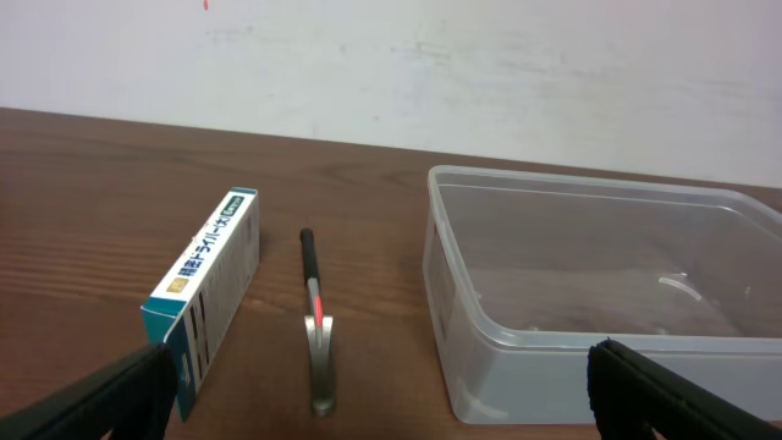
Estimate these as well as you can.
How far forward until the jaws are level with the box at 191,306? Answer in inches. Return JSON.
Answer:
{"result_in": 4.0}
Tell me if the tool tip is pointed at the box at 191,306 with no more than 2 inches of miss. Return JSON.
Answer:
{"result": false}
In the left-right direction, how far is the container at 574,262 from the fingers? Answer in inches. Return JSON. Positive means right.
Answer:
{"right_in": 7.3}
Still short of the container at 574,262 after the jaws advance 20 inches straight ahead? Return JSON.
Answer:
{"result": false}
